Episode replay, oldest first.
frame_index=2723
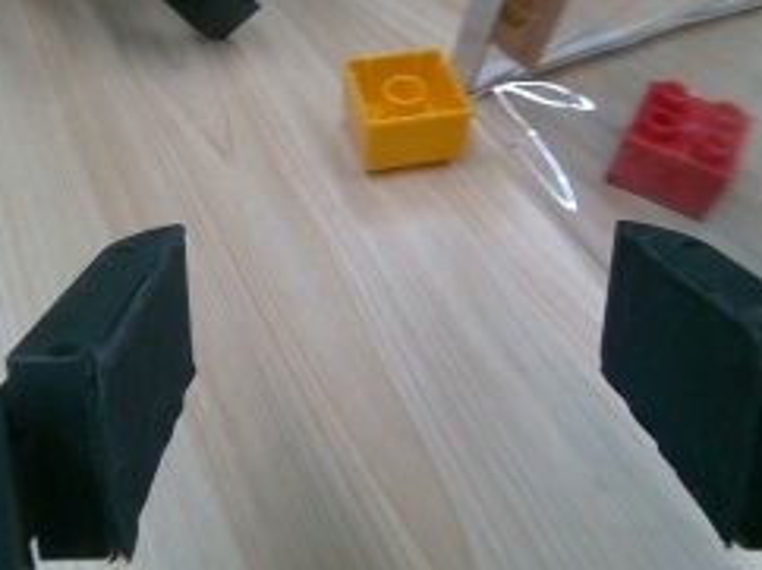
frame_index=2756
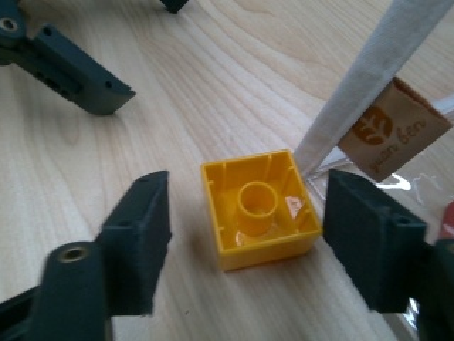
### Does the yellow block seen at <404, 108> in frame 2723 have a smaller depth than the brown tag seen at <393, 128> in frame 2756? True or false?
false

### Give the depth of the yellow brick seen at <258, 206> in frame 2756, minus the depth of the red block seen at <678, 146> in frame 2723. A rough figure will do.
-10 cm

